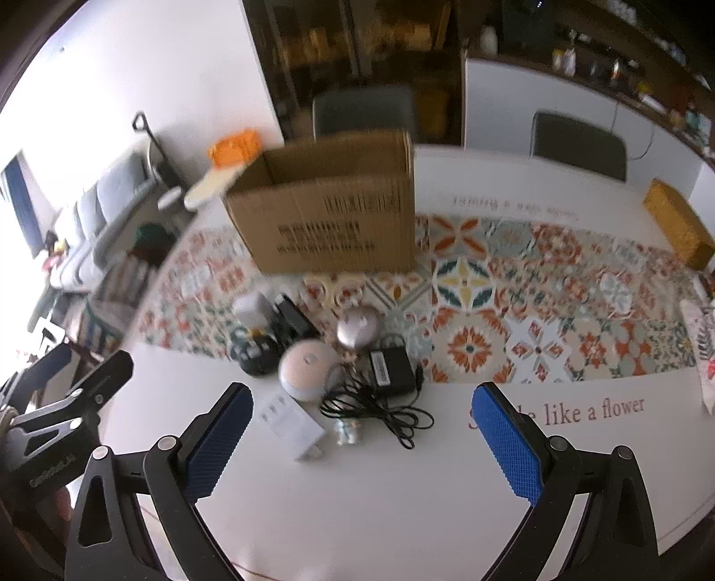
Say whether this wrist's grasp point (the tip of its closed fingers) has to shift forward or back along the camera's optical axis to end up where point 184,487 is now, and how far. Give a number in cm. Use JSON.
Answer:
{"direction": "back", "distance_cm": 7.5}

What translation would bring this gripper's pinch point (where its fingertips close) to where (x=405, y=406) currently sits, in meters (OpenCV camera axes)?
(0.044, 0.065, 0.139)

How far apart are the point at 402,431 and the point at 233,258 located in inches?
15.90

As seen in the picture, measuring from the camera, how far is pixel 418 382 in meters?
0.287

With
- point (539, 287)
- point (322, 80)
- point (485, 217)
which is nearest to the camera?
point (539, 287)

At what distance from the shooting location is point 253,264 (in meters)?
0.438

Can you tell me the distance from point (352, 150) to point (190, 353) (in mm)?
389

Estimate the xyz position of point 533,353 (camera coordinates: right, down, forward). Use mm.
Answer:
(206, 55, 283)

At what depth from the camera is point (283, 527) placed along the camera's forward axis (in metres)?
0.214

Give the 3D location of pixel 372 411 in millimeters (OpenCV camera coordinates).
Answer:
(10, 101, 256)

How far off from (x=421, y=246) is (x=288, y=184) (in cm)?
24.3

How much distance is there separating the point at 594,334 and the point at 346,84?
1.303 meters

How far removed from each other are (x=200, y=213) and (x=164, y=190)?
151.3 cm

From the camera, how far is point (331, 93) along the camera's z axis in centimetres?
75.5

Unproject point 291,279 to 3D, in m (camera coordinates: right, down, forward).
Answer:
(-0.106, -0.042, 0.402)

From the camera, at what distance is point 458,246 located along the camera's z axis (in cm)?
39.4

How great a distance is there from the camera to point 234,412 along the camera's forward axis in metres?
0.095

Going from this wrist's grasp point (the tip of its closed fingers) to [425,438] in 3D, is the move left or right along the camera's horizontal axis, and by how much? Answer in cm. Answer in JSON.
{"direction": "right", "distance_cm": 6.3}

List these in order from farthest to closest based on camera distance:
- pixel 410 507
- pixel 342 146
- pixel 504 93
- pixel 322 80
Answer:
pixel 322 80 > pixel 504 93 > pixel 342 146 > pixel 410 507

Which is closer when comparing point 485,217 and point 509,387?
point 509,387

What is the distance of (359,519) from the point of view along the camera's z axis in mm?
215

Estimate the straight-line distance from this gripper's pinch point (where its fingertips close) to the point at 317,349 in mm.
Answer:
173

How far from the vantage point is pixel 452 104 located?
93.4cm

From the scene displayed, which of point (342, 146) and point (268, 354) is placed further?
point (342, 146)

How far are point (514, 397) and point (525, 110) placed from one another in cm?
109.4

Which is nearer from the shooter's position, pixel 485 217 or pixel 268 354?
pixel 268 354

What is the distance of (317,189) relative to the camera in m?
0.270
